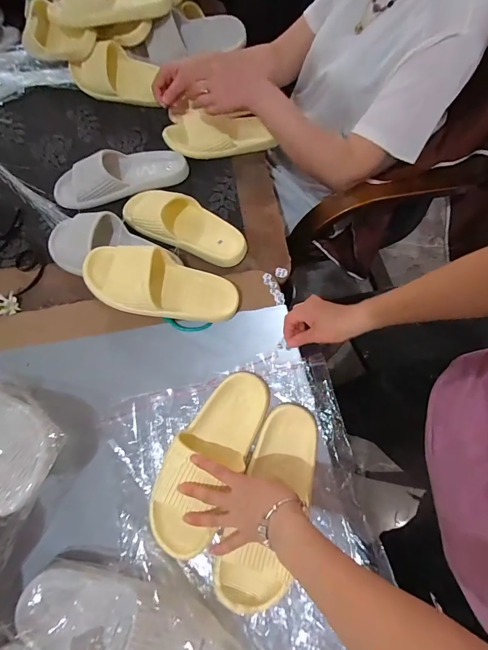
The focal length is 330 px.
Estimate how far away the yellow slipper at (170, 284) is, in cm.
54.0
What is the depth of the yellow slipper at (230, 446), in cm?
46.6
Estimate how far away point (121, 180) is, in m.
0.640
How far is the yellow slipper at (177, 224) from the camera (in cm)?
61.7
